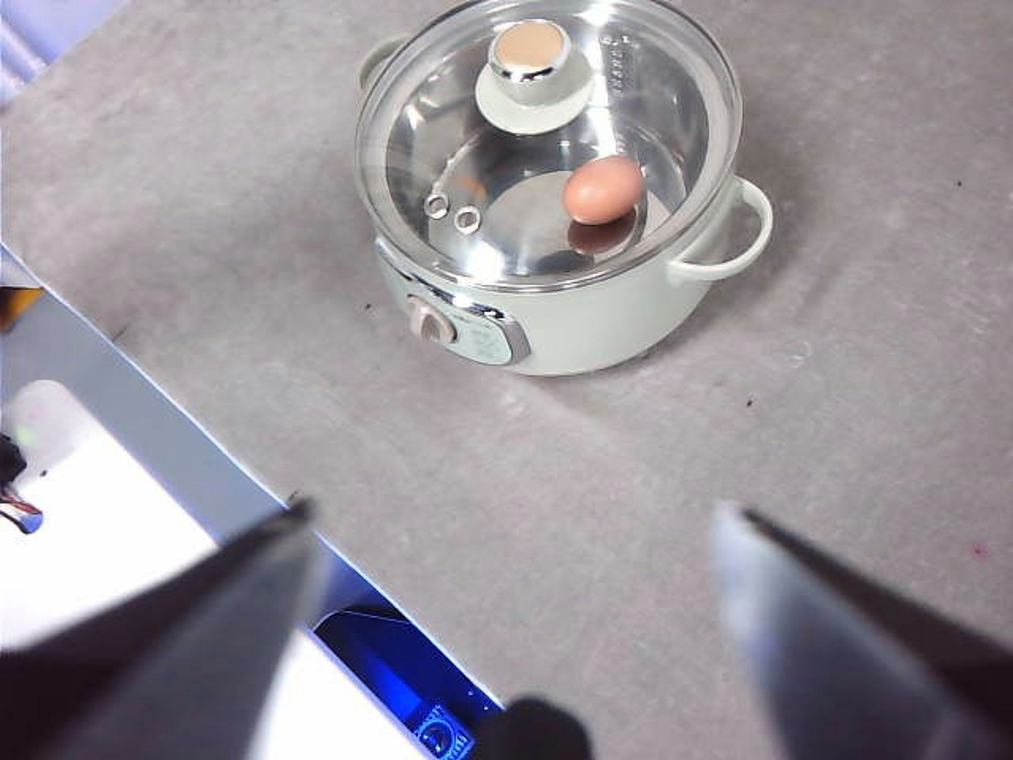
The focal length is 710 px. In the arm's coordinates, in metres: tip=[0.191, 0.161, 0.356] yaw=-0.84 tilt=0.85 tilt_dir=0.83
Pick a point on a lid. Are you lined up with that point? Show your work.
Lid: at (462, 190)
Going straight down, the gripper lands at: (573, 674)
Gap right in the picture: about -0.073 m
Gap up in the picture: about 0.338 m
Picture right, in the arm's axes = (cos(yaw), sin(yaw)) = (cos(-0.84), sin(-0.84)) = (0.667, -0.745)
Picture up, in the arm's axes = (-sin(yaw), cos(yaw)) = (0.745, 0.667)
Move = gap right * picture right + gap up * picture up = -0.073 * (0.667, -0.745) + 0.338 * (0.745, 0.667) = (0.203, 0.280) m
Target = tip + move = (0.191, 0.161) + (0.203, 0.280) = (0.394, 0.441) m
Length of the move = sqrt(0.203^2 + 0.280^2) = 0.346 m
Lined up (within 0.02 m)? 0.346 >= 0.02, so no
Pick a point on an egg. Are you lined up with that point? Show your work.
Egg: at (603, 190)
Going straight down, the gripper lands at: (573, 674)
Gap right in the picture: about 0.030 m
Gap up in the picture: about 0.273 m
Picture right, in the arm's axes = (cos(yaw), sin(yaw)) = (cos(-0.84), sin(-0.84)) = (0.667, -0.745)
Picture up, in the arm's axes = (-sin(yaw), cos(yaw)) = (0.745, 0.667)
Move = gap right * picture right + gap up * picture up = 0.030 * (0.667, -0.745) + 0.273 * (0.745, 0.667) = (0.223, 0.160) m
Target = tip + move = (0.191, 0.161) + (0.223, 0.160) = (0.414, 0.321) m
Length of the move = sqrt(0.223^2 + 0.160^2) = 0.274 m
Lined up (within 0.02 m)? 0.274 >= 0.02, so no
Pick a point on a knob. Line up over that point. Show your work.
Knob: at (431, 325)
Going straight down, the gripper lands at: (573, 674)
Gap right in the picture: about -0.082 m
Gap up in the picture: about 0.198 m
Picture right, in the arm's axes = (cos(yaw), sin(yaw)) = (cos(-0.84), sin(-0.84)) = (0.667, -0.745)
Picture up, in the arm's axes = (-sin(yaw), cos(yaw)) = (0.745, 0.667)
Move = gap right * picture right + gap up * picture up = -0.082 * (0.667, -0.745) + 0.198 * (0.745, 0.667) = (0.093, 0.193) m
Target = tip + move = (0.191, 0.161) + (0.093, 0.193) = (0.284, 0.354) m
Length of the move = sqrt(0.093^2 + 0.193^2) = 0.214 m
Lined up before the move (within 0.02 m)? 0.214 >= 0.02, so no
